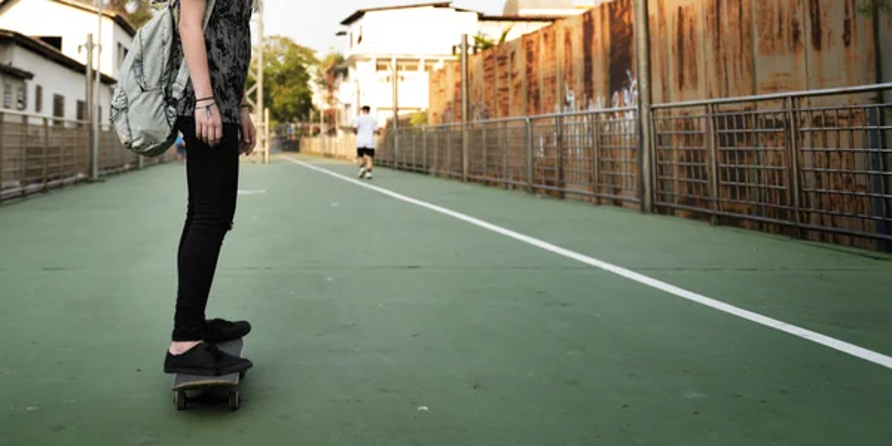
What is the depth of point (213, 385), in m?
2.912
